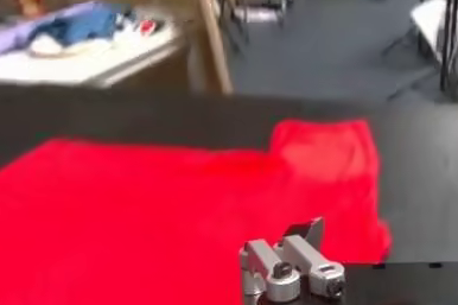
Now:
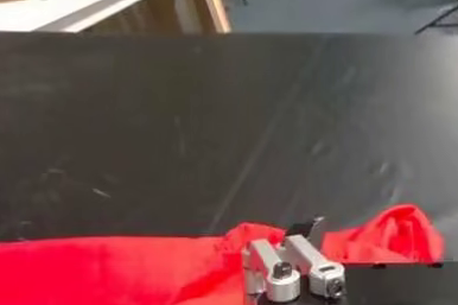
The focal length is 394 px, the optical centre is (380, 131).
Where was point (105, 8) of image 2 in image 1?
[135, 64]
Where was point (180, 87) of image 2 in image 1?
[206, 130]
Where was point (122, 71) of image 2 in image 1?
[162, 117]
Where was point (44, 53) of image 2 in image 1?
[100, 100]
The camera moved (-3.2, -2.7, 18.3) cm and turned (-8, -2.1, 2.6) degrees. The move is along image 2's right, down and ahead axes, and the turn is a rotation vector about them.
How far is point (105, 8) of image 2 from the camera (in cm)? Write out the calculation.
Match in image 1: (135, 64)
Lens distortion: small
Corrected for the turn = (135, 64) rotated by (8, 2.1, -2.6) degrees = (143, 19)
Disparity in x = 143 − 105 = 38 px
Pixels from centre = 143 − 380 = -237 px
Depth = (focal length × move right − pixels from centre × move ahead) ÷ disparity = (394 × (-3.2) − (-237) × 18.3) ÷ 38 = (-1260.8 − (-4337.1)) ÷ 38 = 3076.3 ÷ 38 = 81.0 cm
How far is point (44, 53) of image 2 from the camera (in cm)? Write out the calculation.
Match in image 1: (100, 100)
Lens distortion: small
Corrected for the turn = (100, 100) rotated by (8, 2.1, -2.6) degrees = (114, 58)
Disparity in x = 114 − 44 = 70 px
Pixels from centre = 114 − 380 = -266 px
Depth = (focal length × move right − pixels from centre × move ahead) ÷ disparity = (394 × (-3.2) − (-266) × 18.3) ÷ 70 = (-1260.8 − (-4867.8)) ÷ 70 = 3607 ÷ 70 = 51.5 cm
